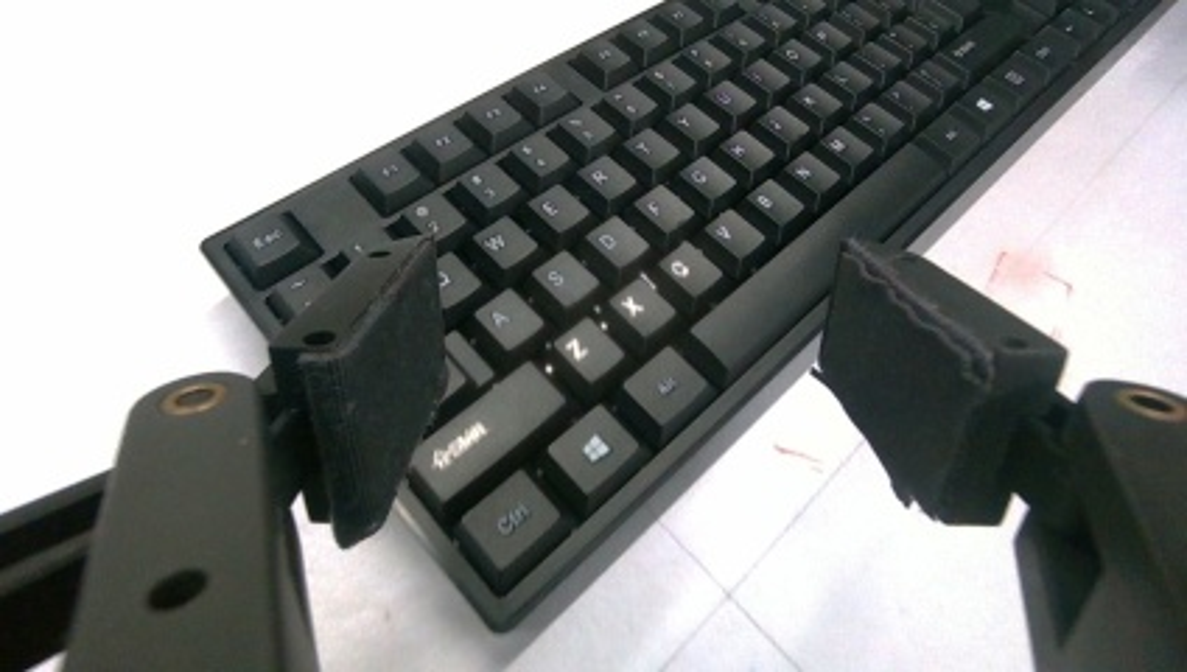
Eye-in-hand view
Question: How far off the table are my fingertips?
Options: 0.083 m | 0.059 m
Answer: 0.059 m

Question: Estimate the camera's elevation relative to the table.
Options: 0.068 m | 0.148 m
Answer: 0.148 m

